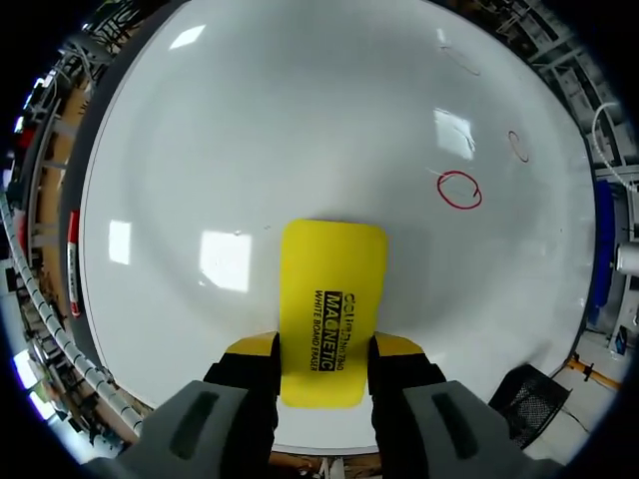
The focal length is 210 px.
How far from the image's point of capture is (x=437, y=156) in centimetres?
12.2

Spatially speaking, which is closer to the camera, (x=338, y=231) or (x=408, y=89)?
(x=338, y=231)

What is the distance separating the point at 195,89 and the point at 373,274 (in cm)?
18.5

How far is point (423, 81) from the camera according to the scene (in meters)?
0.118

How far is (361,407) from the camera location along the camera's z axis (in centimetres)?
13.1

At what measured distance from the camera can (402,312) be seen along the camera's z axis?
127 millimetres

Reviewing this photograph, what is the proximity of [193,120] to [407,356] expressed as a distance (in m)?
0.193

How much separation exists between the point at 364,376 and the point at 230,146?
0.512ft

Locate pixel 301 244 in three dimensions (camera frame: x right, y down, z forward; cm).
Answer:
(-1.0, 0.0, 8.7)

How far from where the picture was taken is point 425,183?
0.401 feet

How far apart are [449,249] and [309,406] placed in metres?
0.132

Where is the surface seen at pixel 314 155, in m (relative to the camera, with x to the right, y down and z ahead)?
(-0.006, -0.053, 0.118)

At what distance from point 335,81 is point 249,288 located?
0.151 metres

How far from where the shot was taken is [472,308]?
5.14 inches

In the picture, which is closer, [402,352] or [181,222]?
[402,352]

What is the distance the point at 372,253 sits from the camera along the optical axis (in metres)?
0.090

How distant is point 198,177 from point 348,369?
14.4cm

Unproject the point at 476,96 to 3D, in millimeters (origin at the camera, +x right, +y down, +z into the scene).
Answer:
(143, -139, 120)

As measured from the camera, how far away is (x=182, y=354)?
0.396 ft

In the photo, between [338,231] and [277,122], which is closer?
[338,231]

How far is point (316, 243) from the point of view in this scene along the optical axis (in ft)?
0.286
